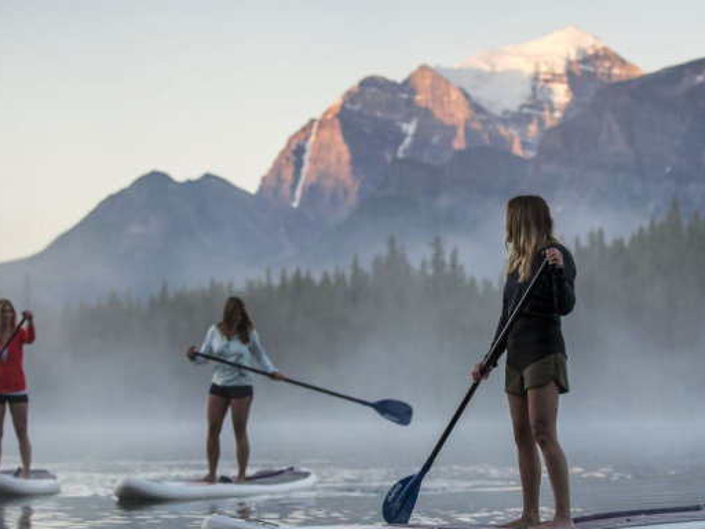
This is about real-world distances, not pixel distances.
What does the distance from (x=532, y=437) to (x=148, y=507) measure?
26.5 ft

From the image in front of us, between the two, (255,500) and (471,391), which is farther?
(255,500)

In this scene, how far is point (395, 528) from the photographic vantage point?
9.93 meters

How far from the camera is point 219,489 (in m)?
18.6

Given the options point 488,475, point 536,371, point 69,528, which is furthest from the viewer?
point 488,475

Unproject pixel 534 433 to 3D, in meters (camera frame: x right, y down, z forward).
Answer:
(1.42, 1.32, 10.11)

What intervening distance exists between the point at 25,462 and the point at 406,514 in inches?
372

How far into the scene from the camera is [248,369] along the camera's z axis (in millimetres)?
17667

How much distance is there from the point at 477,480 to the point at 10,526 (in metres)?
10.4

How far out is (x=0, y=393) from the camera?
61.4ft

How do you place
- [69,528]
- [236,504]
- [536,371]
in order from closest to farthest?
[536,371]
[69,528]
[236,504]

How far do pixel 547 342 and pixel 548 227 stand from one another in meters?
0.94

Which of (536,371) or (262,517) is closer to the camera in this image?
(536,371)

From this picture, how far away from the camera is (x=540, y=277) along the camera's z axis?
10.0 m

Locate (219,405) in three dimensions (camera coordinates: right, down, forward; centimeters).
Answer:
(-186, 197, 1817)

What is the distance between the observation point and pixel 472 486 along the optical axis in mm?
20736

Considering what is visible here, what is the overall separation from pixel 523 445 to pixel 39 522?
6585 millimetres

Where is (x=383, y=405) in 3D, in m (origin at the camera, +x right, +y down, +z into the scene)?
(0.39, 1.76, 16.20)

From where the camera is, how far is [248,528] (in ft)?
32.7

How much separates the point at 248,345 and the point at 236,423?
117cm

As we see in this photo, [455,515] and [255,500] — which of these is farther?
[255,500]

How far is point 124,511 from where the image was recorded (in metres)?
16.4

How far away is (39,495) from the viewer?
62.9ft
